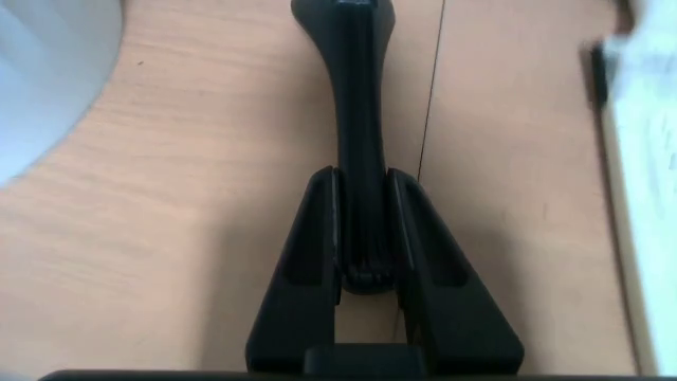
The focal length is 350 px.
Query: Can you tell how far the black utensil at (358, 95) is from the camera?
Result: about 14.3cm
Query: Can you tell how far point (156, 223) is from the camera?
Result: about 13.8cm
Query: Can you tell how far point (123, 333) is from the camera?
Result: about 12.2cm
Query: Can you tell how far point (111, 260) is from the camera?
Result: about 13.3cm
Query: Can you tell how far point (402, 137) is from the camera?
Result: about 15.1cm
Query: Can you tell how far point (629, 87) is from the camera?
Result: about 14.5cm
